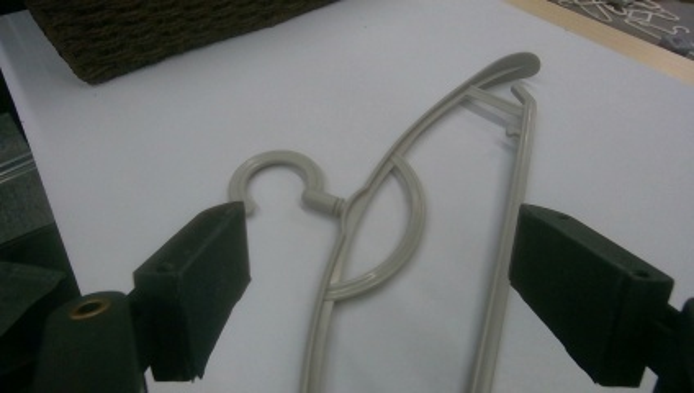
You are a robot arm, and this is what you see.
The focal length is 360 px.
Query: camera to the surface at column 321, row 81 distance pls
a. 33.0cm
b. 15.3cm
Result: a. 33.0cm
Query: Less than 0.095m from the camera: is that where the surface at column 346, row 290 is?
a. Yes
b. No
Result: b. No
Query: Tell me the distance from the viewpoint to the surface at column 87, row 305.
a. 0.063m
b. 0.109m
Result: a. 0.063m
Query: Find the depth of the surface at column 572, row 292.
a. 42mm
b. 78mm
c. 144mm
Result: b. 78mm
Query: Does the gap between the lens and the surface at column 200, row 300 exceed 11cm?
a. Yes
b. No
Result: b. No
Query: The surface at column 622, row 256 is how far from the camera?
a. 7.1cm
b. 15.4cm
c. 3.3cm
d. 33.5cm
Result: a. 7.1cm
